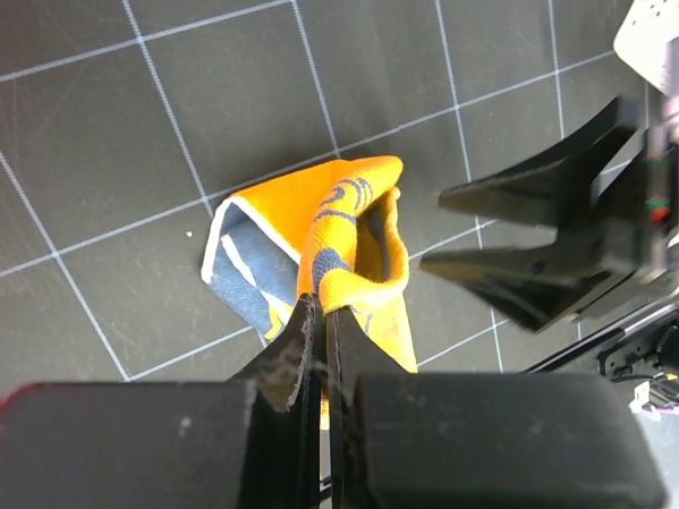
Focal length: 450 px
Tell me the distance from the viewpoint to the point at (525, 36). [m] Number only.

0.365

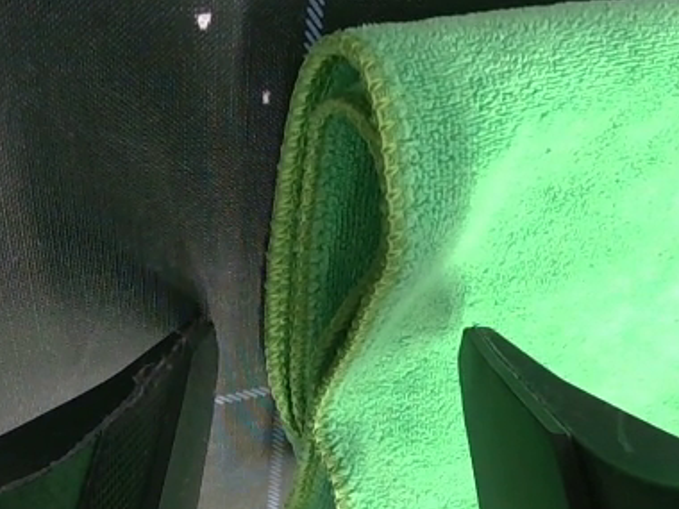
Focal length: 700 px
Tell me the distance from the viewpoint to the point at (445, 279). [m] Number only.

0.141

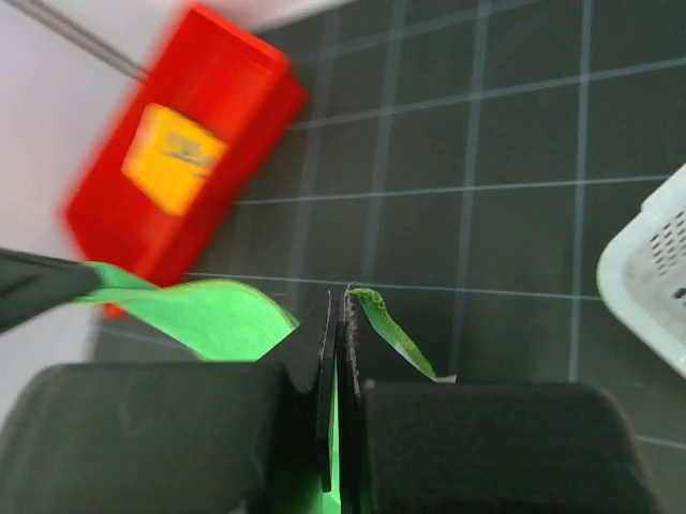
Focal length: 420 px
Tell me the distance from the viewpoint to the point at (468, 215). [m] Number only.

0.450

